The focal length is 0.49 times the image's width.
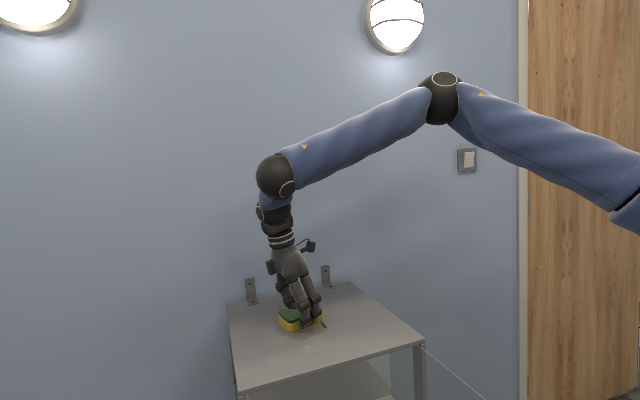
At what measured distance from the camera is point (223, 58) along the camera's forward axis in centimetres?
88.6

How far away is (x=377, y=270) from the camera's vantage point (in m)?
1.101

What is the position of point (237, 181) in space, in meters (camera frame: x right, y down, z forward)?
(-0.238, -0.053, 0.924)

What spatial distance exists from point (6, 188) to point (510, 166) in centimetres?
157.5

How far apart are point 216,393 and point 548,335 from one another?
1.396 metres

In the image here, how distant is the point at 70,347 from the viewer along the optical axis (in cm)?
81.9

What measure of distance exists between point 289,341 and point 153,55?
2.574ft

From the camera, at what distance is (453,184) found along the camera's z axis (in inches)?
46.43

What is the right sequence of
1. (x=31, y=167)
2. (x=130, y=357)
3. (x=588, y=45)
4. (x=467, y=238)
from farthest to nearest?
(x=588, y=45) → (x=467, y=238) → (x=130, y=357) → (x=31, y=167)

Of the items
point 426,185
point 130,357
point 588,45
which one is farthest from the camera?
point 588,45

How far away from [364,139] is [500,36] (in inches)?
36.64

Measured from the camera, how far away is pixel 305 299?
27.71 inches

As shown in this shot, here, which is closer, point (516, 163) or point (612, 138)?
point (516, 163)

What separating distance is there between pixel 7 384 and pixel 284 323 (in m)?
0.697

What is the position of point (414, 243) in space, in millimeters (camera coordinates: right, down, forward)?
(336, 155, 1142)

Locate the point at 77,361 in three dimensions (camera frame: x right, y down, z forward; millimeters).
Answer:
(-624, 416, 826)

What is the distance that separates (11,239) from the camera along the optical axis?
76.2 centimetres

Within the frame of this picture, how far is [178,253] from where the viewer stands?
2.908ft

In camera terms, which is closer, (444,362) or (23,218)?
(23,218)

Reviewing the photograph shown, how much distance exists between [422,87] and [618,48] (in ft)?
4.492

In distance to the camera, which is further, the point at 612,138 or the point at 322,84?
the point at 612,138

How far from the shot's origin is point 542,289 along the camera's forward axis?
1.382 metres

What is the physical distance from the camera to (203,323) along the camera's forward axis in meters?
0.923
